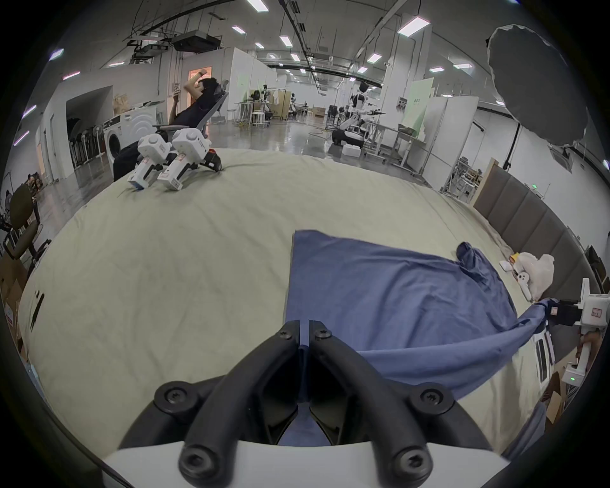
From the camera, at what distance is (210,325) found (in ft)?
0.709

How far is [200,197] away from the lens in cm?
45.6

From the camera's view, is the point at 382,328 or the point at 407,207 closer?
the point at 382,328

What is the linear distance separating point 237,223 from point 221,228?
39 millimetres

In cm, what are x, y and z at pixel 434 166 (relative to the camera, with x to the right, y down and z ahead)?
(216.7, -132.5, 234.3)

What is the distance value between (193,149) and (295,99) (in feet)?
23.253

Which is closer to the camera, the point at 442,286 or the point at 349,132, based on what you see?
the point at 442,286

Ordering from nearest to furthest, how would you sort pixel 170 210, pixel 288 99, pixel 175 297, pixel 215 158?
pixel 175 297, pixel 170 210, pixel 215 158, pixel 288 99

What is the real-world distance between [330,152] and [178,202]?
10.222 feet

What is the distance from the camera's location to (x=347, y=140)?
10.398ft

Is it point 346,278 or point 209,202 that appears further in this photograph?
point 209,202

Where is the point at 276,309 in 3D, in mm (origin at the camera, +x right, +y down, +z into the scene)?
(-44, 98, 256)

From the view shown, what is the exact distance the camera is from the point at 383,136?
400.6cm

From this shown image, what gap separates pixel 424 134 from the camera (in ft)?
8.267

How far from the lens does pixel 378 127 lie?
125.80 inches

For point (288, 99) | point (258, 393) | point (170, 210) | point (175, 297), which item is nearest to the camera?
point (258, 393)

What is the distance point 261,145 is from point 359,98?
2.151m

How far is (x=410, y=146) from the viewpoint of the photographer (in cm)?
300.6

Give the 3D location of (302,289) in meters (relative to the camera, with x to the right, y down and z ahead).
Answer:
(-0.005, 0.074, 0.289)

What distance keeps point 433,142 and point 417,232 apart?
10.543ft

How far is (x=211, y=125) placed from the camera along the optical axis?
427.9cm

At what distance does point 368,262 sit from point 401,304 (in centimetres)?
11.2

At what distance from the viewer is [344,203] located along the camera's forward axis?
1.762 ft
